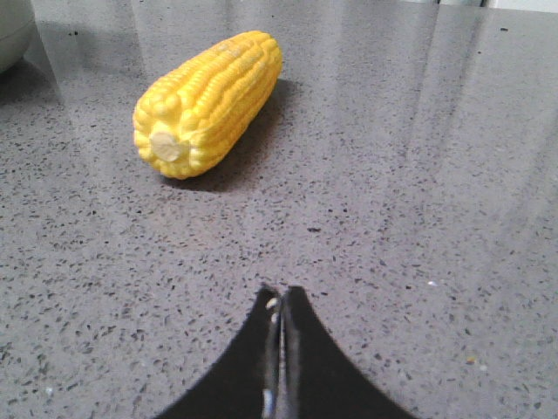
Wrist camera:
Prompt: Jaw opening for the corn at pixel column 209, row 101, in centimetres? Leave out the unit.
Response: 5.0

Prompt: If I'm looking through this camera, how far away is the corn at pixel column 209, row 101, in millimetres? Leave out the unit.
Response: 207

